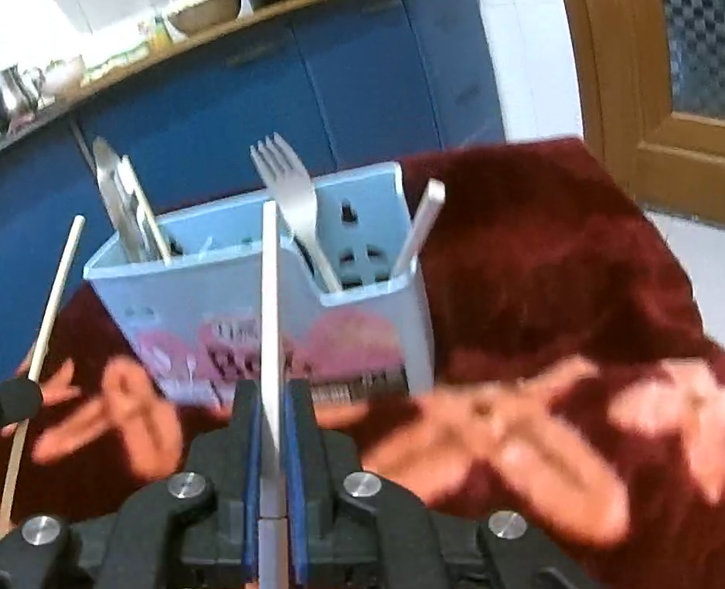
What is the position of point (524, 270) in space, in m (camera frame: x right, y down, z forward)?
(0.114, -0.015, 0.318)

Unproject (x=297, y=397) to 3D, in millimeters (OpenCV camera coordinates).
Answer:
(-15, 25, 112)

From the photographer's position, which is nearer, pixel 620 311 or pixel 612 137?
pixel 620 311

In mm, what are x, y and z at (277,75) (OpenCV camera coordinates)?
(-151, -423, 837)

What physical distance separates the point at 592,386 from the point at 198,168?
2.409ft

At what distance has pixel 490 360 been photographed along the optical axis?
29.1 centimetres

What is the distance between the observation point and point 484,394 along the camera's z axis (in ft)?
0.811

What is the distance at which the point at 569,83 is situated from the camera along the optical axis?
126.0cm

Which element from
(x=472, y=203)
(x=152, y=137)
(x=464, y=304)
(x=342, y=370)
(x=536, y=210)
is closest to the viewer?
(x=342, y=370)

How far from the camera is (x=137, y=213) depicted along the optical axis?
0.281m

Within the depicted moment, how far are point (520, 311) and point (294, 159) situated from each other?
0.561 feet

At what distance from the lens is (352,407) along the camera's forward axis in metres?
0.265

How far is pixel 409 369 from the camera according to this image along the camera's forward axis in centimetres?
25.9

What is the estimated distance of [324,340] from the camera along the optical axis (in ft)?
0.808

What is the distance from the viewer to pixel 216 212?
28.0 cm

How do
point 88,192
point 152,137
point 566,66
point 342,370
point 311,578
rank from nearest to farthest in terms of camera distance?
point 311,578 < point 342,370 < point 88,192 < point 152,137 < point 566,66

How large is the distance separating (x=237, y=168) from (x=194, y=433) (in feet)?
2.165

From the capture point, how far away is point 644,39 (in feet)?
3.297

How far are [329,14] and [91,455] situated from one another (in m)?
0.943

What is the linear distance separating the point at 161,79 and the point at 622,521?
81.1cm

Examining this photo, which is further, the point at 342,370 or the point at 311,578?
the point at 342,370

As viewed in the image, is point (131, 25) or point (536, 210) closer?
point (536, 210)

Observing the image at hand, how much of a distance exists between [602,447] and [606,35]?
1.319m
